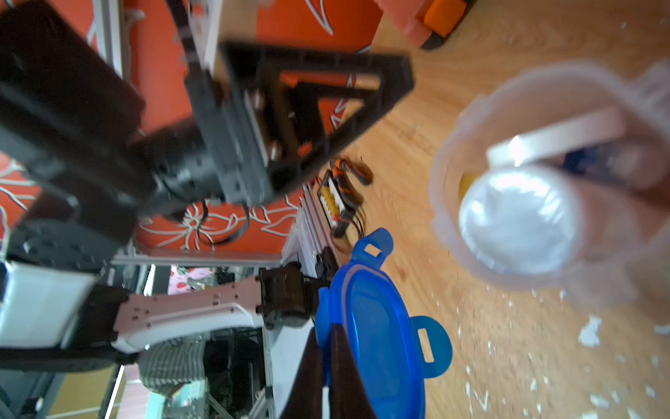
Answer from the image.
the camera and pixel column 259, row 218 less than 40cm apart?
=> No
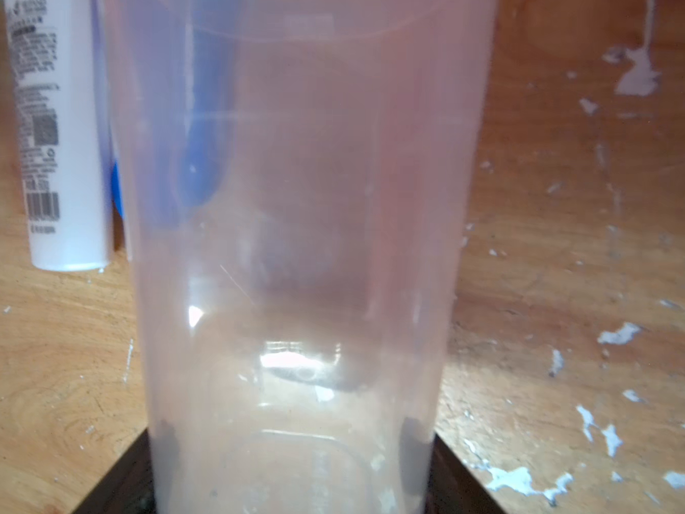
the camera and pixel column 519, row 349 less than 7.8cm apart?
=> No
